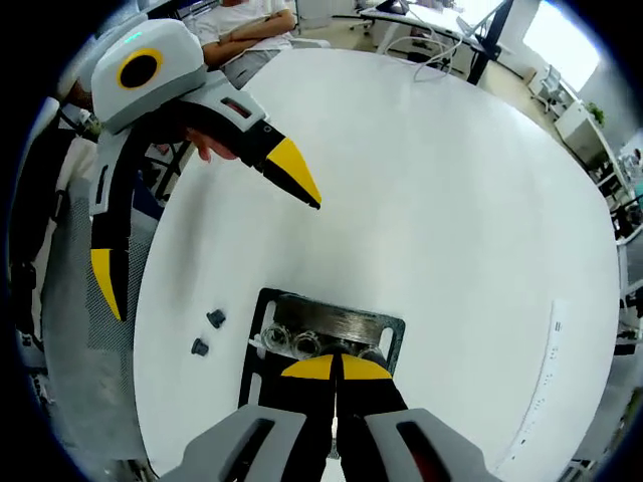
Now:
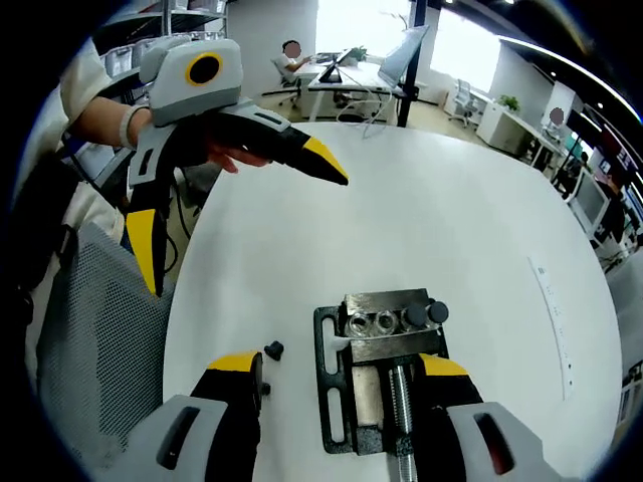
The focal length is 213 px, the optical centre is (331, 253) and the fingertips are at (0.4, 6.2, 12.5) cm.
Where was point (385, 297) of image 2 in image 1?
[325, 314]
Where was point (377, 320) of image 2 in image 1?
[297, 341]
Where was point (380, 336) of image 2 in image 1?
[291, 356]
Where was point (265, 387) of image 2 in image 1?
[203, 348]
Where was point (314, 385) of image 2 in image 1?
[242, 363]
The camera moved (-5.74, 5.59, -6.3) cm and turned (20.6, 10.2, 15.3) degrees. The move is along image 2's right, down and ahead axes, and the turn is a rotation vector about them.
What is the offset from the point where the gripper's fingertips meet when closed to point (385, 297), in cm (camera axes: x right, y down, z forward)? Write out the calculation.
Same point in image 1: (325, 314)
Lens distortion: small
With the camera's turn undone = (325, 314) rotated by (-20.6, -10.2, -15.3) degrees = (313, 417)
Disparity in y = 417 - 297 = 120 px
Pixels from centre = 417 - 253 = 164 px
Depth = (focal length * move down - pixels from centre * move ahead) / disparity = (213 * 5.59 - 164 * (-6.3)) / 120 = (1190.67 - (-1033.2)) / 120 = 2223.87 / 120 = 18.5 cm
Right of the camera ~ 4.9 cm
Down from the camera ~ 4.0 cm
Offset = (right, down, depth) - fingertips = (4.9, 4.0, 18.5) - (0.4, 6.2, 12.5) = (4.5, -2.2, 6.0) cm
Would closing now pinch that exact spot? no
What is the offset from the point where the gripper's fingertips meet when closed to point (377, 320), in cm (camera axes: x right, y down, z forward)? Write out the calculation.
Same point in image 1: (297, 341)
Lens distortion: small
With the camera's turn undone = (297, 341) rotated by (-20.6, -10.2, -15.3) degrees = (287, 473)
Disparity in y = 473 - 320 = 153 px
Pixels from centre = 473 - 253 = 220 px
Depth = (focal length * move down - pixels from centre * move ahead) / disparity = (213 * 5.59 - 220 * (-6.3)) / 153 = (1190.67 - (-1386)) / 153 = 2576.67 / 153 = 16.8 cm
Right of the camera ~ 3.8 cm
Down from the camera ~ 5.6 cm
Offset = (right, down, depth) - fingertips = (3.8, 5.6, 16.8) - (0.4, 6.2, 12.5) = (3.4, -0.6, 4.3) cm
Would closing now pinch that exact spot? no
